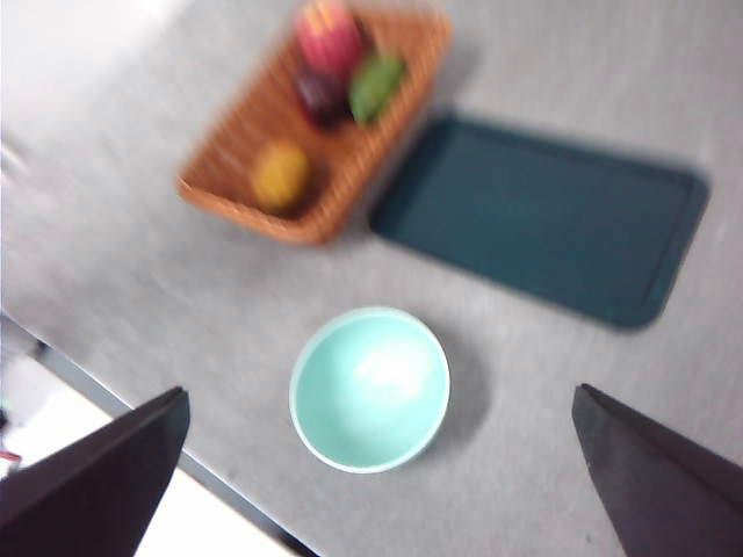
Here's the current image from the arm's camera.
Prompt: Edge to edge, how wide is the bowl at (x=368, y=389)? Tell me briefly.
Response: That'd be about 4.8in.

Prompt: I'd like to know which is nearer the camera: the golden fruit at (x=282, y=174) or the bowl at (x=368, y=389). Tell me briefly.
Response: The bowl is closer to the camera.

